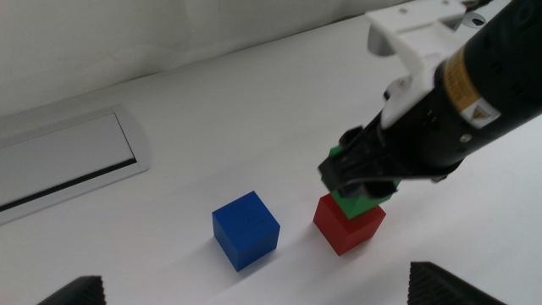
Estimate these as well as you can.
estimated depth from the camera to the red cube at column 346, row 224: 15 in
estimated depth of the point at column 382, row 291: 15 in
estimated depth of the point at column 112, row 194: 17 in
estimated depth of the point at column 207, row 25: 22 in
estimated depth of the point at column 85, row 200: 17 in
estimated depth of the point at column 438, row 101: 8 in
